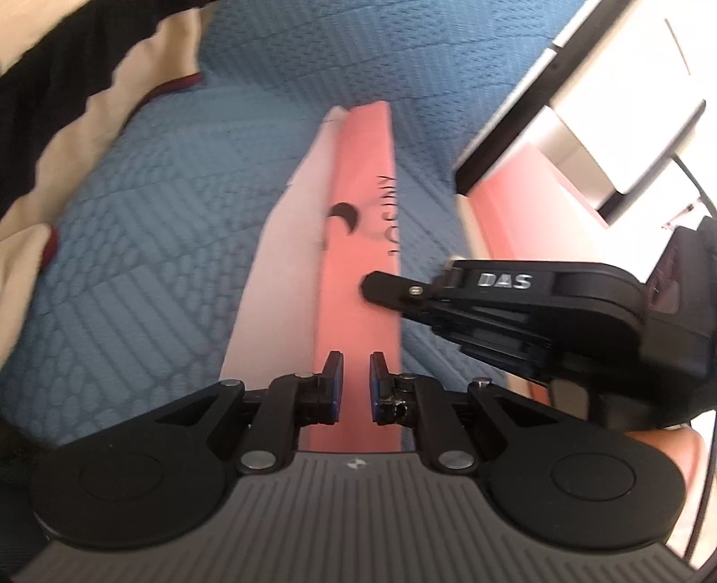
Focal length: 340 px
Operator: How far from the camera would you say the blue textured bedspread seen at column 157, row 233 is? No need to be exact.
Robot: 7 inches
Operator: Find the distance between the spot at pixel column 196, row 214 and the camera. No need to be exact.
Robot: 8 inches
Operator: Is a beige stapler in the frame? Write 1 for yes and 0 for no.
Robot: 0
